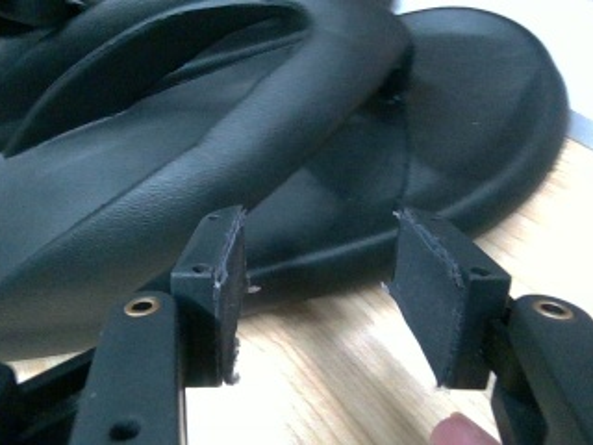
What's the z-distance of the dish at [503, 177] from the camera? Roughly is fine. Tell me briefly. I can't see the dish here.
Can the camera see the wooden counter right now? yes
